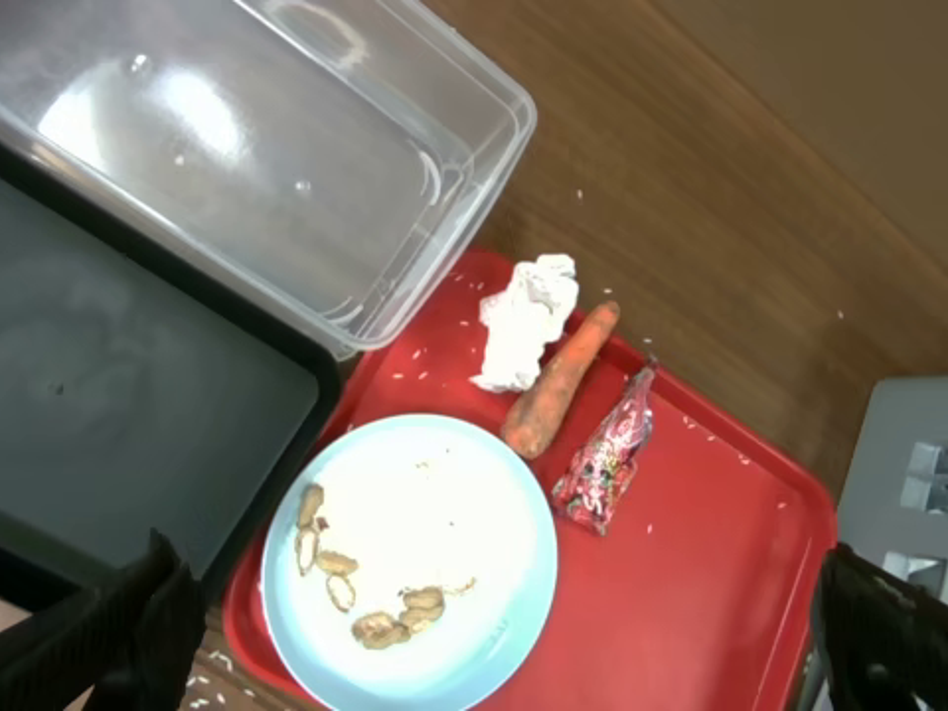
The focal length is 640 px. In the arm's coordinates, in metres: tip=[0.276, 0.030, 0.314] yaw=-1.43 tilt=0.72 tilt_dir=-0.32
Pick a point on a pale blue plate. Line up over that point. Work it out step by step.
Pale blue plate: at (447, 518)
Going straight down, the gripper lands at: (316, 495)
Error right in the picture ≈ 0.083 m
Error up in the picture ≈ -0.015 m
Picture right, in the arm's axes = (cos(yaw), sin(yaw)) = (cos(-1.43), sin(-1.43)) = (0.140, -0.990)
Picture up, in the arm's axes = (-sin(yaw), cos(yaw)) = (0.990, 0.140)
Move = error right × picture right + error up × picture up = 0.083 × (0.140, -0.990) + (-0.015) × (0.990, 0.140) = (-0.003, -0.084) m
Goal = tip + move = (0.276, 0.030) + (-0.003, -0.084) = (0.273, -0.054) m
Length of the move = √((-0.003)² + (-0.084)²) = 0.084 m
Already lined up (within 0.02 m)? 0.084 ≥ 0.02, so no
